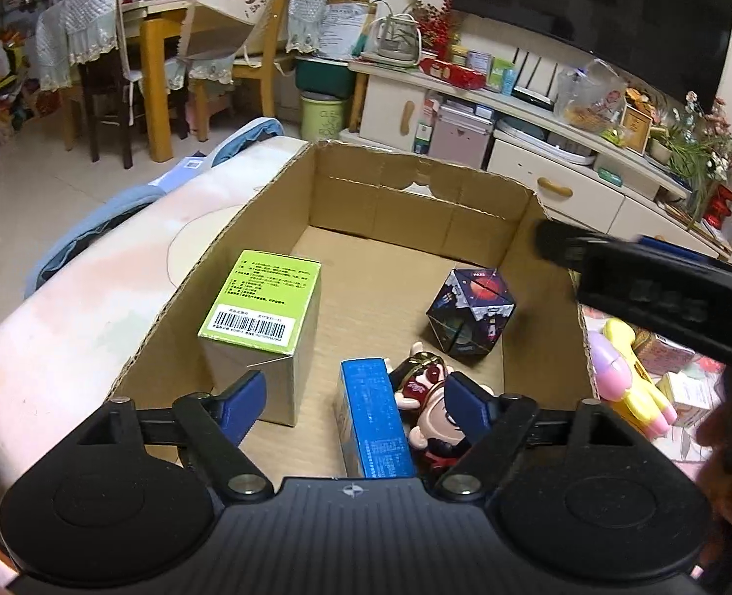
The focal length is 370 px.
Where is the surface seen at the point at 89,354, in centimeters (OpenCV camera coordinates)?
(-20.4, 4.3, 21.6)

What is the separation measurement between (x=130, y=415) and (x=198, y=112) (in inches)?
65.72

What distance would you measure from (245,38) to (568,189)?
124.4 centimetres

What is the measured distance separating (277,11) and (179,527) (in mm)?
1388

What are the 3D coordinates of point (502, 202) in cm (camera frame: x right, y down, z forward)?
(11.1, -7.7, 27.9)

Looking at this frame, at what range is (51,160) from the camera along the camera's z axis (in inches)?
50.71

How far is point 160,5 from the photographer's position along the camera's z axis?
0.812 m

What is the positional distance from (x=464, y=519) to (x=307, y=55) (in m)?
1.570

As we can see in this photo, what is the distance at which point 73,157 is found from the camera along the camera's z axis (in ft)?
4.283

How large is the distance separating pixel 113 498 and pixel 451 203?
29.7 cm

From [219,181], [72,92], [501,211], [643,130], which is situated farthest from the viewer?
[72,92]

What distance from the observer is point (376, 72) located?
1099mm

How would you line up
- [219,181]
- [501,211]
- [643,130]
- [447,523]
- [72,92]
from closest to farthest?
[447,523], [501,211], [219,181], [643,130], [72,92]

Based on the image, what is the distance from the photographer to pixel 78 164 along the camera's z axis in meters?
1.256

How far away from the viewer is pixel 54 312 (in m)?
0.231

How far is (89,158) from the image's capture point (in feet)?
4.233

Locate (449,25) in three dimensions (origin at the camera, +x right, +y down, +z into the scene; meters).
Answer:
(0.321, -1.009, 1.080)

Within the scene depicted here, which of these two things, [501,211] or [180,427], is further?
[501,211]

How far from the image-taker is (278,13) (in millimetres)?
962

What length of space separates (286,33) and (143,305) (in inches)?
47.93

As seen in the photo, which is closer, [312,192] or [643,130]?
[312,192]

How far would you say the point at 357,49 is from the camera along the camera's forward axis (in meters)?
1.209

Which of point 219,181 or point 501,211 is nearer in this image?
point 501,211
